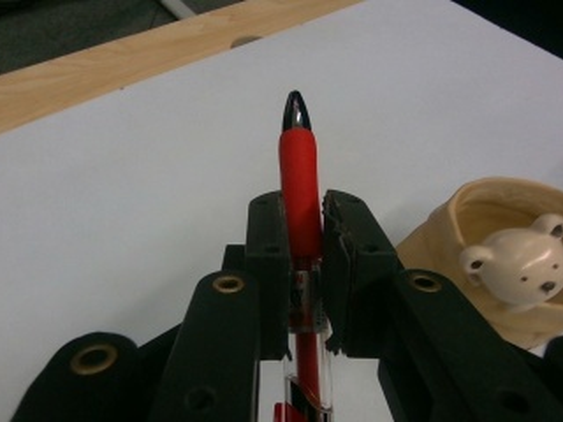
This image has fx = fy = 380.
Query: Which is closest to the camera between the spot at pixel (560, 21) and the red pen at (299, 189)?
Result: That would be the red pen at (299, 189).
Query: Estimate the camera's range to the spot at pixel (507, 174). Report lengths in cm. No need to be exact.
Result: It's about 30 centimeters away.
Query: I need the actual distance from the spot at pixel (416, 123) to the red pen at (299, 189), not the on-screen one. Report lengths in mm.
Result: It comes to 262 millimeters.
